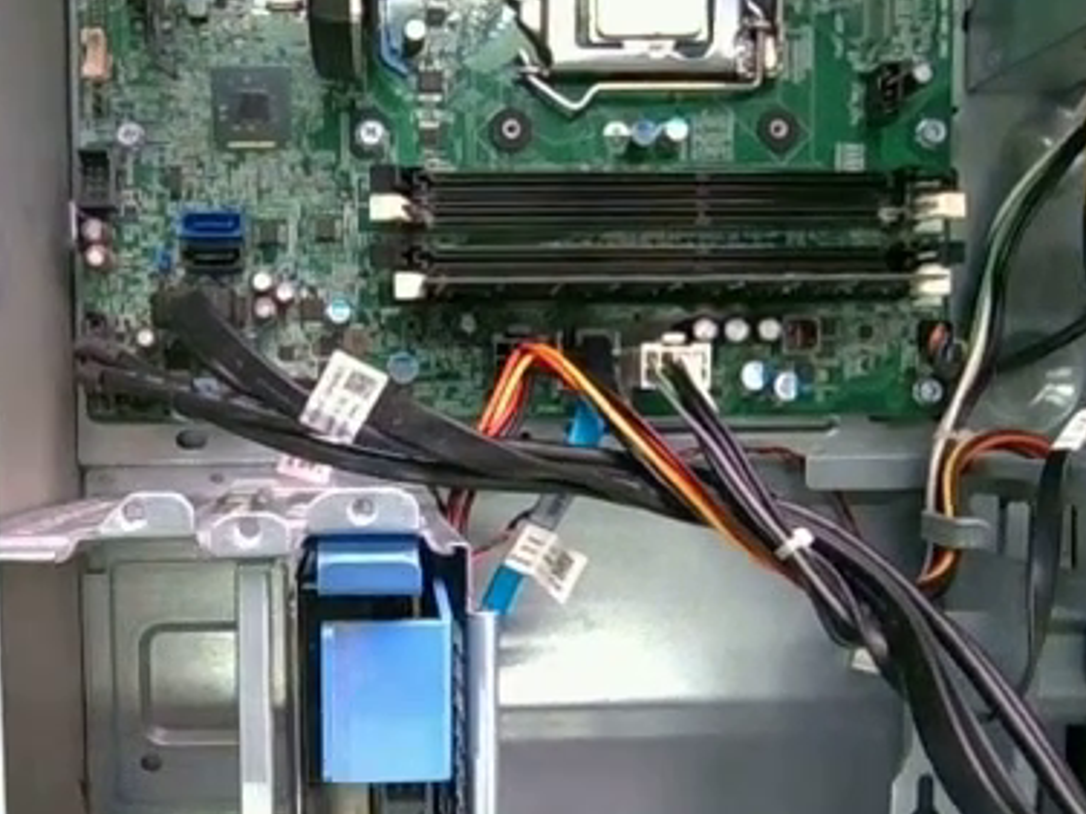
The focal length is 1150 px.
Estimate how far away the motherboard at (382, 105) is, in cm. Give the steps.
Actual span ≈ 24.6 cm
Opposite edges: (73, 105), (951, 105)
Span in pixels = 951 − 73 = 878 px
Distance = focal length × actual span / span in pixels = 1150 × 24.6 / 878 = 32.2 cm
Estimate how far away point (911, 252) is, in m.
0.309
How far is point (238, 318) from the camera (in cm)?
30.7
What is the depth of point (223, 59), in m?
0.314
